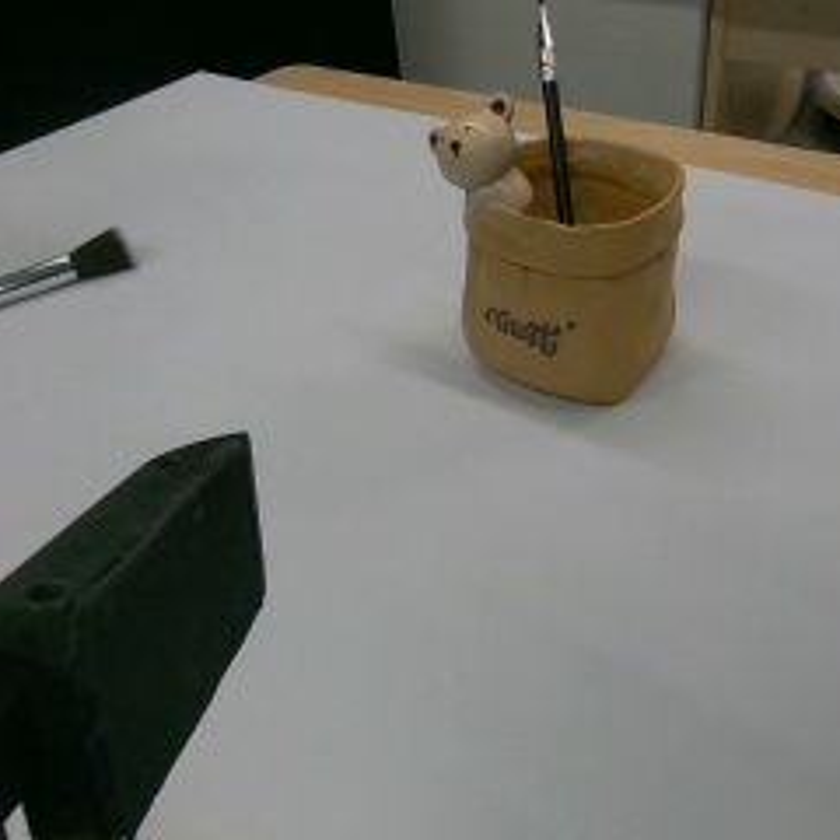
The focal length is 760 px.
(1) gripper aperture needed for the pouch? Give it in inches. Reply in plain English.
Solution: About 2.9 inches.
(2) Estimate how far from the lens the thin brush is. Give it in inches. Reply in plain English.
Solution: I'd say 11.3 inches.
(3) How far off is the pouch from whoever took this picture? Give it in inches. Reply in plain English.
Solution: Looks like 10.0 inches.
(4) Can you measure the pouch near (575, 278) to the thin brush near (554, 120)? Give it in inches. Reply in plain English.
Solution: Somewhere around 2.9 inches.
